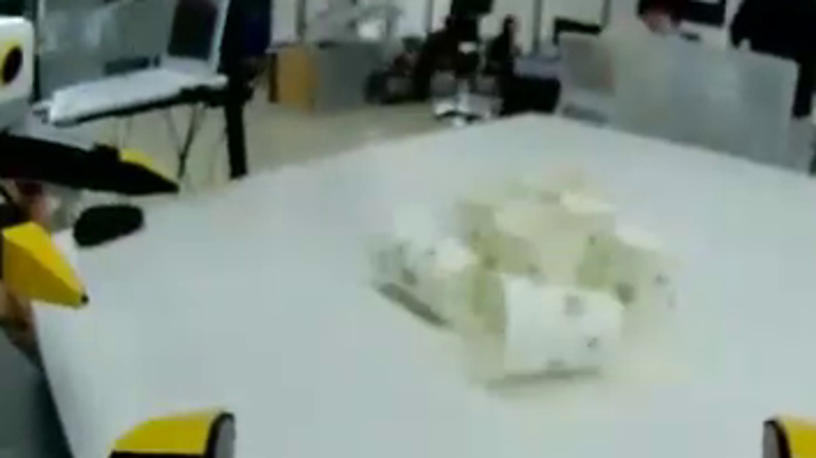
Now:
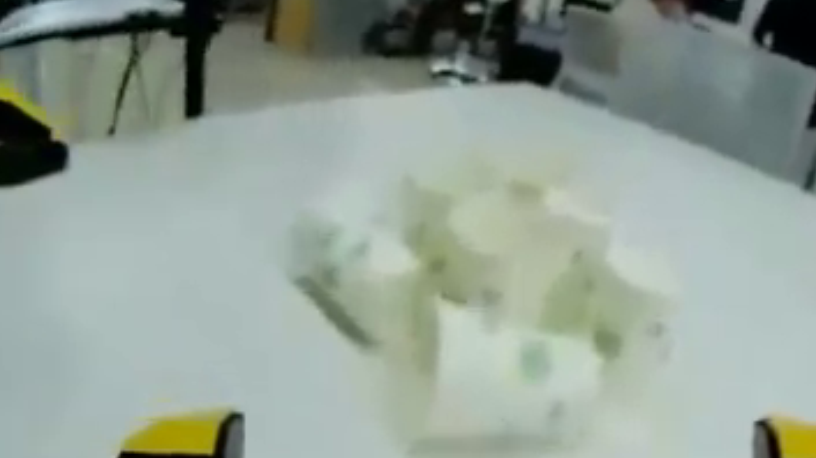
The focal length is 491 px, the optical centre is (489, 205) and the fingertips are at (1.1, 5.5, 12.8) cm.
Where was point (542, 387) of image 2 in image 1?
[581, 325]
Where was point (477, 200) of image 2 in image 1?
[513, 205]
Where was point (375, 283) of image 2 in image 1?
[443, 277]
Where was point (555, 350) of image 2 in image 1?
[587, 300]
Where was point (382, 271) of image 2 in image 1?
[448, 268]
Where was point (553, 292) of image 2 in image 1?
[581, 264]
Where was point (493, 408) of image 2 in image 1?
[547, 348]
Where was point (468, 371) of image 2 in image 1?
[528, 323]
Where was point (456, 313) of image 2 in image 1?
[515, 282]
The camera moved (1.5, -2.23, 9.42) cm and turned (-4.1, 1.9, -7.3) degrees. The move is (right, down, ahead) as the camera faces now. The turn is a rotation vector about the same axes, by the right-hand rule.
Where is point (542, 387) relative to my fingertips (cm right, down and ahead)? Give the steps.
Match in image 1: (581, 325)
Lens distortion: small
Corrected for the turn = (581, 325) rotated by (4.1, -1.9, 7.3) degrees = (550, 297)
Disparity in y = 297 − 387 = -90 px
Pixels from centre = 297 − 205 = 92 px
Depth = (focal length × move down − pixels from centre × move ahead) ÷ disparity = (491 × (-2.23) − 92 × 9.42) ÷ (-90) = (-1094.93 − 866.64) ÷ (-90) = -1961.57 ÷ (-90) = 21.8 cm
Right of the camera ≈ 2.4 cm
Down from the camera ≈ 8.5 cm
Offset = (right, down, depth) − fingertips = (2.4, 8.5, 21.8) − (1.1, 5.5, 12.8) = (1.3, 3.0, 9.0) cm
If I closed now, would that point be between the fingertips? no
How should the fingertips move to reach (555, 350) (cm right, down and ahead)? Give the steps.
Match in image 1: (587, 300)
Lens distortion: small
Corrected for the turn = (587, 300) rotated by (4.1, -1.9, 7.3) degrees = (559, 274)
Disparity in y = 274 − 350 = -76 px
Pixels from centre = 274 − 205 = 69 px
Depth = (focal length × move down − pixels from centre × move ahead) ÷ disparity = (491 × (-2.23) − 69 × 9.42) ÷ (-76) = (-1094.93 − 649.98) ÷ (-76) = -1744.91 ÷ (-76) = 23.0 cm
Right of the camera ≈ 3.2 cm
Down from the camera ≈ 7.0 cm
Offset = (right, down, depth) − fingertips = (3.2, 7.0, 23.0) − (1.1, 5.5, 12.8) = (2.1, 1.5, 10.2) cm
If I closed now, would that point be between the fingertips? no
